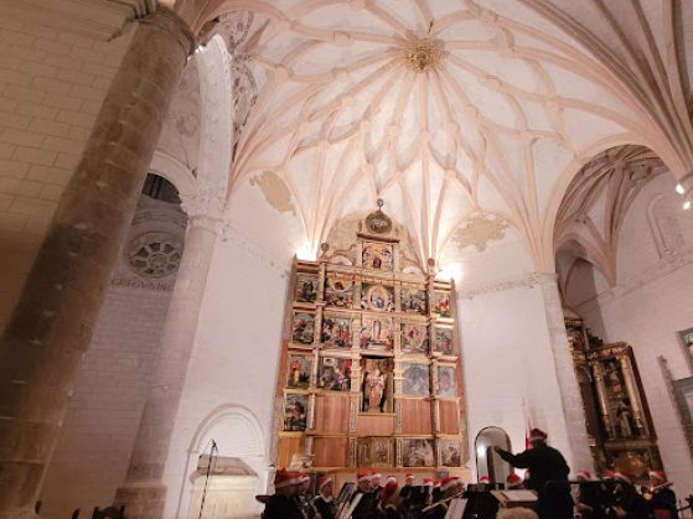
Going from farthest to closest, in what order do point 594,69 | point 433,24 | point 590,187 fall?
point 590,187 → point 433,24 → point 594,69

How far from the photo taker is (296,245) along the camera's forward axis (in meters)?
13.6

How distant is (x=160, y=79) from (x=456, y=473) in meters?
11.3

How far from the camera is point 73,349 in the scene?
10.9ft

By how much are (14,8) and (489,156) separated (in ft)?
39.5

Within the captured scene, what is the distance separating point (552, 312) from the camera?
471 inches

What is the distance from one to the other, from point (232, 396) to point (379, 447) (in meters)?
4.15

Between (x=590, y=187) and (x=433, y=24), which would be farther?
(x=590, y=187)

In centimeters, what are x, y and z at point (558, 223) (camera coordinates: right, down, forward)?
(756, -127, 1415)

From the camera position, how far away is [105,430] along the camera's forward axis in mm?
10190

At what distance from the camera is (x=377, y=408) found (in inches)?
469

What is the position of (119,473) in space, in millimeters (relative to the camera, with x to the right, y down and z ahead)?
(-4815, 4663, 9890)

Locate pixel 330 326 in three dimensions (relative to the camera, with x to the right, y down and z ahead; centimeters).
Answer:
(-38, 198, 1260)

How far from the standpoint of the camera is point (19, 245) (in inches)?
145

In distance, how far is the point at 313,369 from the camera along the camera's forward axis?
460 inches

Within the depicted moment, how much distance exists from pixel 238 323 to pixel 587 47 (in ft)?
33.6

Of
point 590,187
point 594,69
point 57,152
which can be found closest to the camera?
point 57,152

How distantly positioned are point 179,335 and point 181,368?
675mm

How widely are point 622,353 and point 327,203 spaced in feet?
34.7

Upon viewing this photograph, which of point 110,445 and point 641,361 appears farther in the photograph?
point 641,361

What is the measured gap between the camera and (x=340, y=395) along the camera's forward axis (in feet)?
38.5

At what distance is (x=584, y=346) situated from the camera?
1349cm

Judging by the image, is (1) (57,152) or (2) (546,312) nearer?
(1) (57,152)
